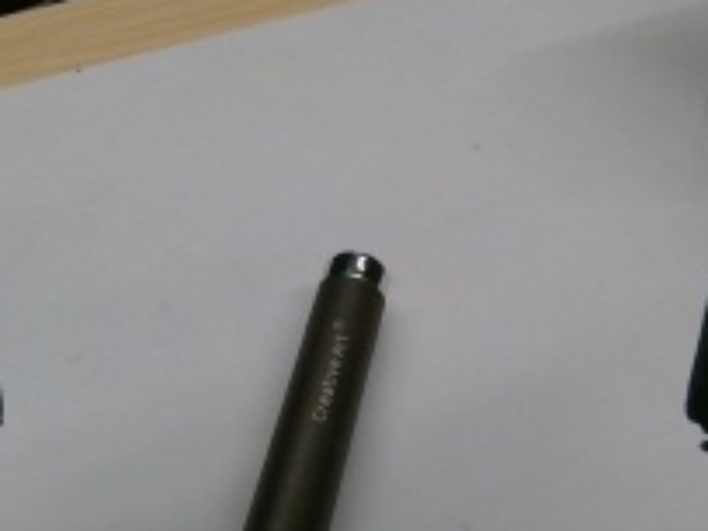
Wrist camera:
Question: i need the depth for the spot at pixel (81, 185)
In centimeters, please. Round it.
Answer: Maybe 26 cm.

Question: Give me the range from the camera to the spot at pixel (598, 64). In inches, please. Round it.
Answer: Roughly 12 in.

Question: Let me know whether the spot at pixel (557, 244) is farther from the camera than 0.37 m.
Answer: no

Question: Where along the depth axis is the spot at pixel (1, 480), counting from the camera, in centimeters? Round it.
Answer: Roughly 18 cm.

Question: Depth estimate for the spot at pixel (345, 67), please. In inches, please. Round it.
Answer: 12 in, roughly.

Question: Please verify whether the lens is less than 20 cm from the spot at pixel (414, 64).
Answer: no

